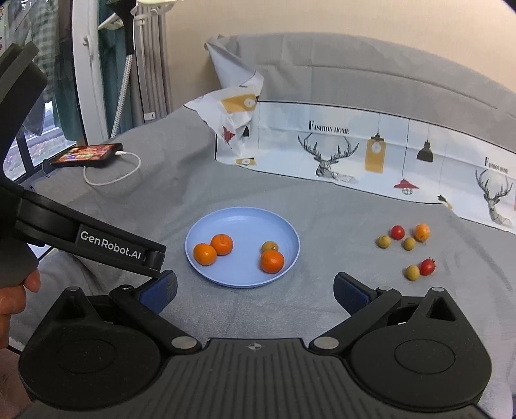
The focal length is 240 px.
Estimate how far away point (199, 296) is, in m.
0.340
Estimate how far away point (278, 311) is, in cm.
32.2
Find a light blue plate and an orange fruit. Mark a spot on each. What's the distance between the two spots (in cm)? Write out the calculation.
Light blue plate: at (250, 227), depth: about 46.4 cm
Orange fruit: at (271, 259), depth: about 37.1 cm
Gap across the image: about 5.8 cm
Depth gap = 46.4 - 37.1 = 9.3 cm
Total distance = sqrt(gap across the image^2 + depth gap^2) = sqrt(5.8^2 + 9.3^2) = 11.0 cm
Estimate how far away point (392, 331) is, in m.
0.057
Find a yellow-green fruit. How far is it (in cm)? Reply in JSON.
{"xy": [412, 271], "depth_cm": 35.4}
